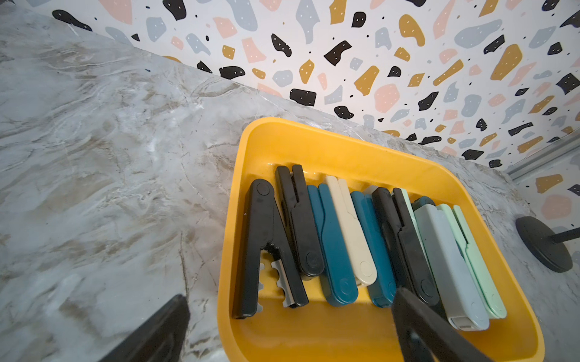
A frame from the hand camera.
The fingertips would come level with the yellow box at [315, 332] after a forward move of 6.1cm.
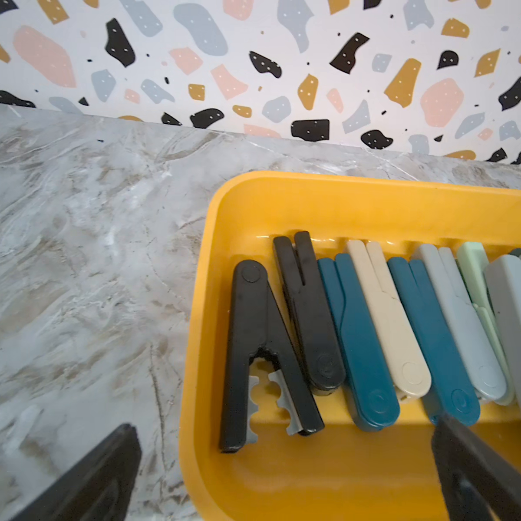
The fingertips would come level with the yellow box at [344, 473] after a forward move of 6.3cm.
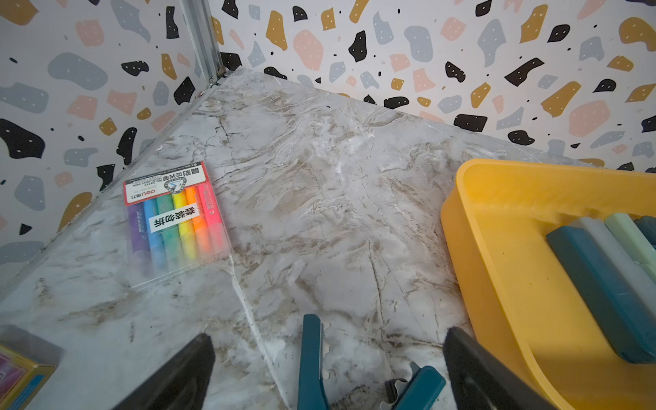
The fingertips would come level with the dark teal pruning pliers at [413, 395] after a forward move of 2.9cm.
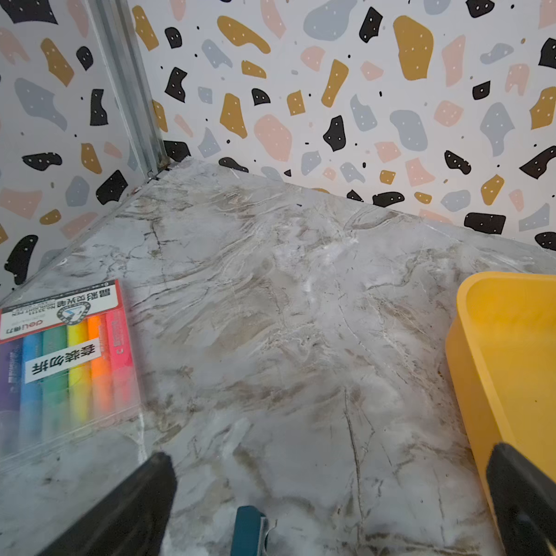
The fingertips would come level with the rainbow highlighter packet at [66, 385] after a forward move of 11.6cm.
